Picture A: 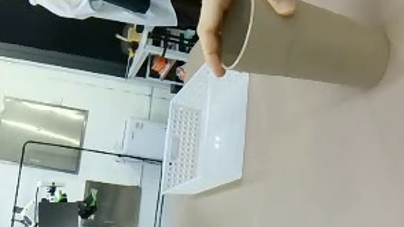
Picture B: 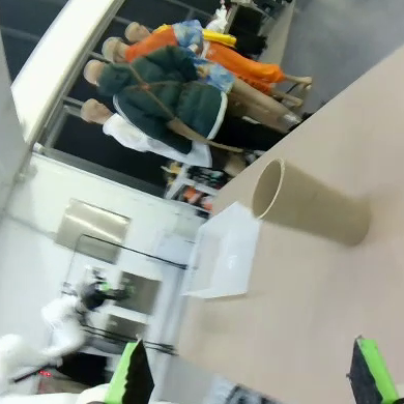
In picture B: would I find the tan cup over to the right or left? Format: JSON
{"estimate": "right"}
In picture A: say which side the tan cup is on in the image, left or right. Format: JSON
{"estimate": "right"}
